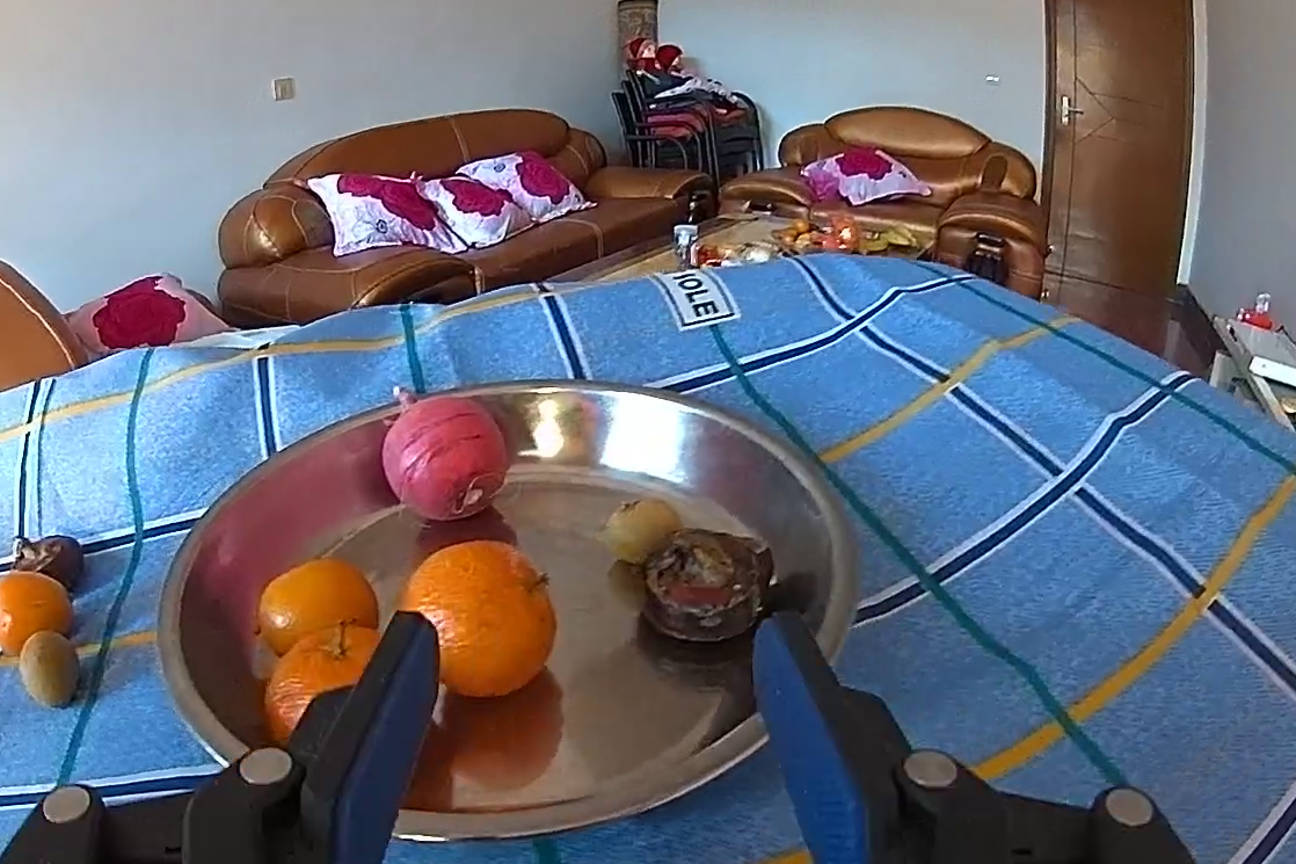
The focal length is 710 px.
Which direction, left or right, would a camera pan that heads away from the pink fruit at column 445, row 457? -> right
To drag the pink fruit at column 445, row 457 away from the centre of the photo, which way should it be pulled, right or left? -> left
